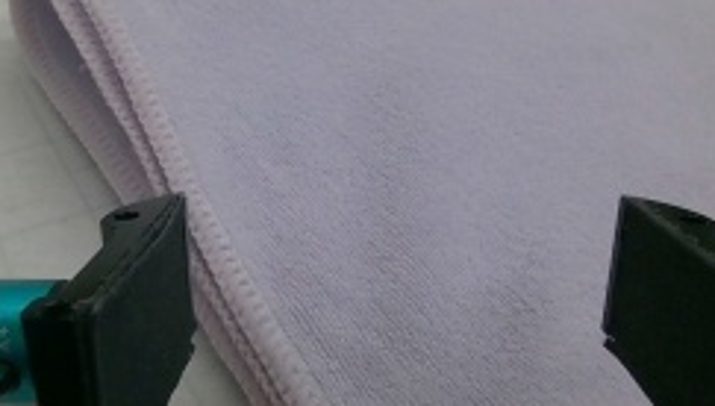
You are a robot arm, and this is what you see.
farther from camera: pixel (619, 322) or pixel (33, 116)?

Pixel (33, 116).

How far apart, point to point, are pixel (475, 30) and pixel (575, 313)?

0.110 m.

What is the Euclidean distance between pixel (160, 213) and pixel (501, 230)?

0.101 m.

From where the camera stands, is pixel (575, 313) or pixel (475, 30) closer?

Pixel (575, 313).

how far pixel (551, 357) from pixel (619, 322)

0.037 m.

